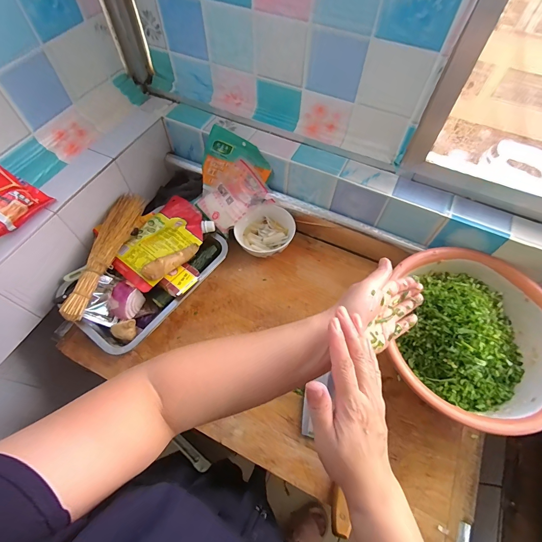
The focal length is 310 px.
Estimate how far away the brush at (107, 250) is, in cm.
58.0
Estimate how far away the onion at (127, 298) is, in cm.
56.7
